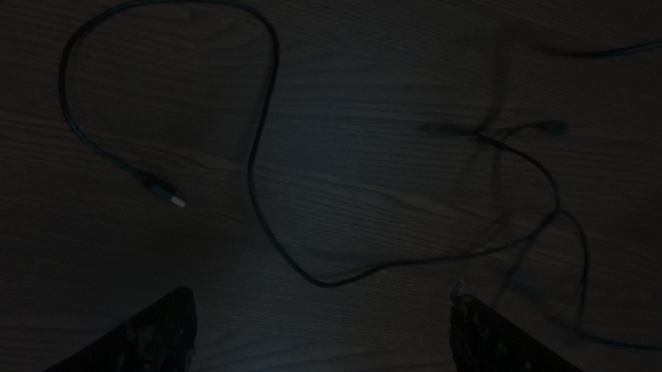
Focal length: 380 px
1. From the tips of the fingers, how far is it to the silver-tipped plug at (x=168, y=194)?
265 mm
